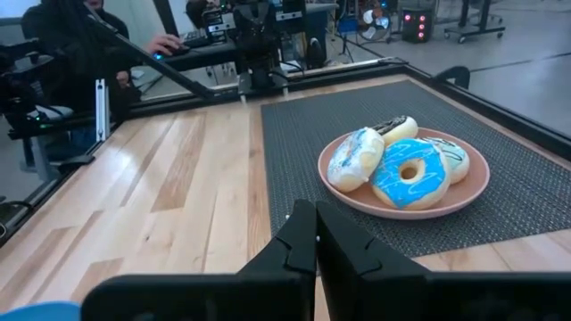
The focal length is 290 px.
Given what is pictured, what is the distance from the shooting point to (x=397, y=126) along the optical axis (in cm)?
36.3

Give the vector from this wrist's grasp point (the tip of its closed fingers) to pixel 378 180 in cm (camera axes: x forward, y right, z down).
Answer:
(20.8, 9.0, 0.1)

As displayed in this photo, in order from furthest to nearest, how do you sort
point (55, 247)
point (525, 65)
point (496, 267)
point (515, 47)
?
point (515, 47)
point (525, 65)
point (55, 247)
point (496, 267)

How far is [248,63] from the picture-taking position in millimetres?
703

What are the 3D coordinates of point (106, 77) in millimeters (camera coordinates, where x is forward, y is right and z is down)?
(667, -418, -198)

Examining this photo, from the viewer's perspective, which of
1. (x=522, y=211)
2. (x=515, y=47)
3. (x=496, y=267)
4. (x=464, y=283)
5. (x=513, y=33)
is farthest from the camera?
(x=513, y=33)

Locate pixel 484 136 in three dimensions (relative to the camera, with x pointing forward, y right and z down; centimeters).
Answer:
(42.3, 29.1, -3.8)

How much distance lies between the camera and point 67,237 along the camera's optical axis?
0.37m

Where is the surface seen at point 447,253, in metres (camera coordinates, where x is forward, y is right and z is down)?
(0.266, 0.149, 0.085)

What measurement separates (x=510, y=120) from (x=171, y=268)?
0.51 m

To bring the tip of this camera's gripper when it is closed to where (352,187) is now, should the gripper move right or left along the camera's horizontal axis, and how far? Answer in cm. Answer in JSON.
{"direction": "right", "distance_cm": 6.3}

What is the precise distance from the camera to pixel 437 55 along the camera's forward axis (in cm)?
307.6

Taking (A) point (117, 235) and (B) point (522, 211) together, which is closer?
(B) point (522, 211)

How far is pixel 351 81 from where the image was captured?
73.1 centimetres

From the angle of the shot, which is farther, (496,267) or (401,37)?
(401,37)

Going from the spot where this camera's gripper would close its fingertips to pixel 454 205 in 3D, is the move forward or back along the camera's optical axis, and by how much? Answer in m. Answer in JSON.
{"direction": "forward", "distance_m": 0.168}

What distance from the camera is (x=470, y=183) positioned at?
1.026ft

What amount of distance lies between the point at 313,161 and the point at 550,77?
289.0 cm

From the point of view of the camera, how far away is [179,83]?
0.70 meters

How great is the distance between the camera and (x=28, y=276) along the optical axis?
316 millimetres

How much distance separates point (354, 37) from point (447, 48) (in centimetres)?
108.0

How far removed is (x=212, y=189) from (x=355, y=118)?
29.4cm

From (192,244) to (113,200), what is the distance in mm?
184

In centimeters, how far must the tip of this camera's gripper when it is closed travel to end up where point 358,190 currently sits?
25.2

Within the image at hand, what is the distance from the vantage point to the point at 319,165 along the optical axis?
37.8cm

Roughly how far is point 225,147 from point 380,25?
382.2 cm

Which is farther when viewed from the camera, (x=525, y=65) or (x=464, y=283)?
(x=525, y=65)
